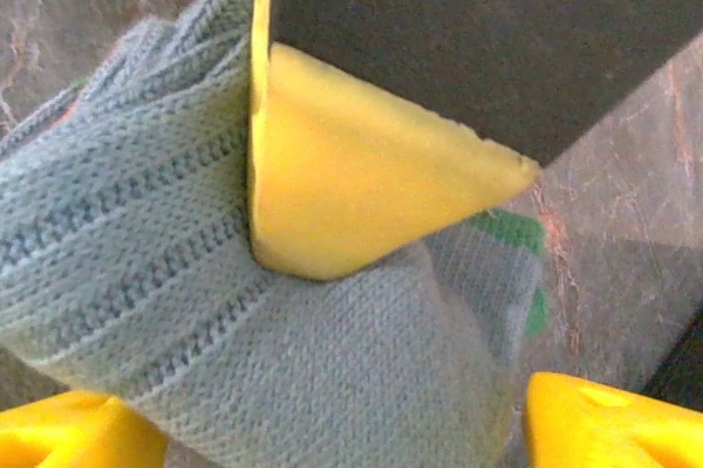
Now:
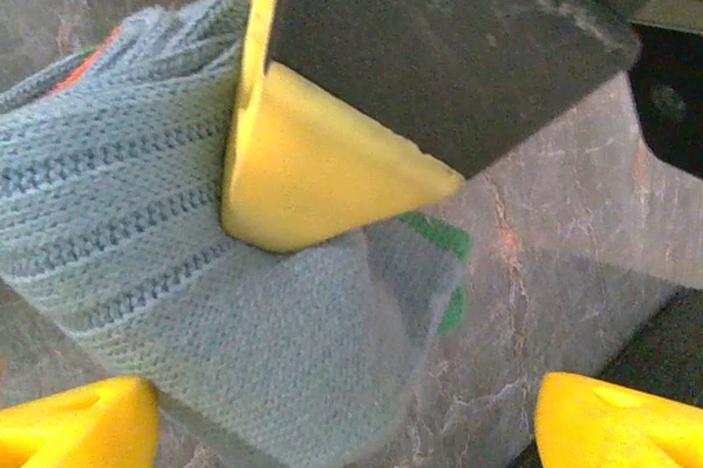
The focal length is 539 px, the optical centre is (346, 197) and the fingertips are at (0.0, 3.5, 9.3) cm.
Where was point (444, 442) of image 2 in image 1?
[506, 459]
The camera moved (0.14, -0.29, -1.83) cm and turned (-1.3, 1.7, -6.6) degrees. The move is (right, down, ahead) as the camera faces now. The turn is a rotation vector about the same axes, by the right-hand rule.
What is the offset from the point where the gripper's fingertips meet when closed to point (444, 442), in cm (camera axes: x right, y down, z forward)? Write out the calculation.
In image 1: (506, 459)
Lens distortion: small
Without the rotation = (506, 459) rotated by (1.3, -1.7, 6.6) degrees = (457, 458)
Disparity in y = 458 - 442 = 16 px
Pixels from centre = 458 - 197 = 261 px
Depth = (focal length * move down - pixels from centre * move ahead) / disparity = (539 * (-0.29) - 261 * (-1.83)) / 16 = (-156.31 - (-477.63)) / 16 = 321.32 / 16 = 20.1 cm
Right of the camera = (x - centre x) * depth / focal length = (444 - 346) * 20.1 / 539 = 3.7 cm
Down from the camera = (y - centre y) * depth / focal length = (442 - 197) * 20.1 / 539 = 9.1 cm
From the fingertips = (right, down, depth) - fingertips = (3.7, 9.1, 20.1) - (0.0, 3.5, 9.3) = (3.7, 5.6, 10.8) cm
Between the fingers? no
